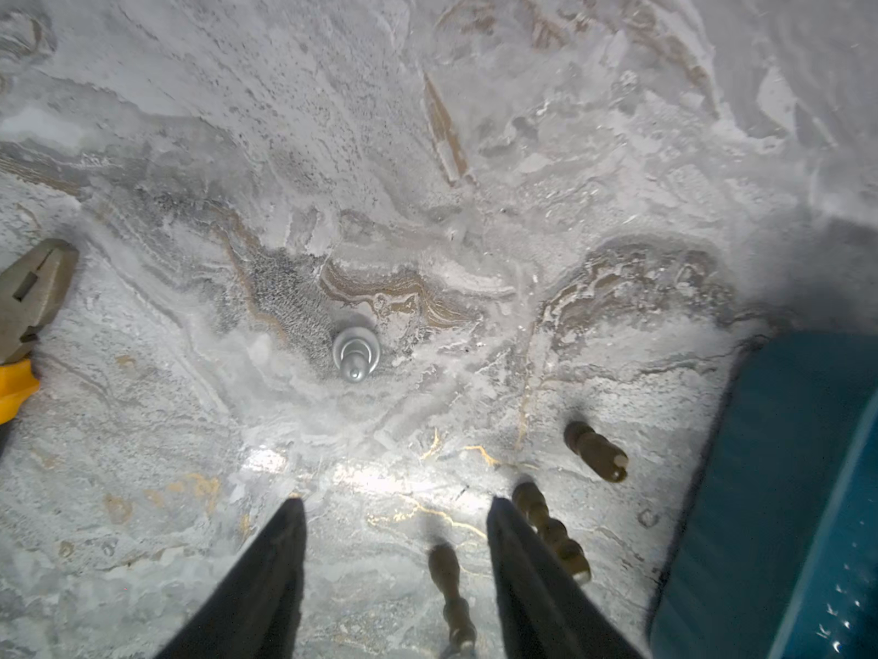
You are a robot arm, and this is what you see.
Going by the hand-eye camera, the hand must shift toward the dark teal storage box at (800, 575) down.
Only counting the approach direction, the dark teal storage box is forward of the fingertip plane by 30 millimetres.
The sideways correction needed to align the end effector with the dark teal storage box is 171 millimetres right.
